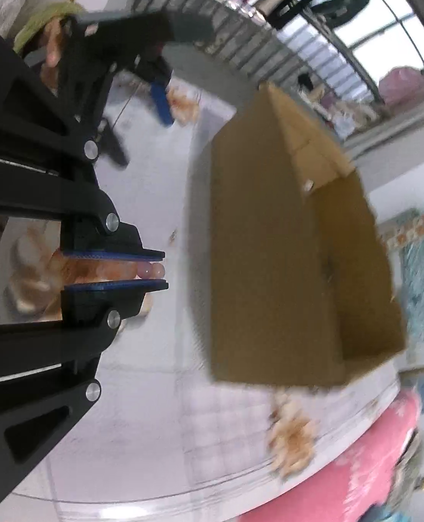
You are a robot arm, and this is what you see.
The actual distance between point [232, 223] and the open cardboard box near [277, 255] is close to 6.4cm.
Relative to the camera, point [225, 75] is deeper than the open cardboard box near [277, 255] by 148.1cm.
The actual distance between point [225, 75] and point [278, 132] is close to 213.0cm.
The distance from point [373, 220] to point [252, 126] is 21.8cm.
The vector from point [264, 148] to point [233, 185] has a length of 4.5cm.
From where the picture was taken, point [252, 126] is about 20.6cm away.
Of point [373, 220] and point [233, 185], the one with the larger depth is point [373, 220].
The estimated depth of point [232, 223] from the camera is 19.5cm.
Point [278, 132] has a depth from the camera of 16.5cm.
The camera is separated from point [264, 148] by 17.8cm.
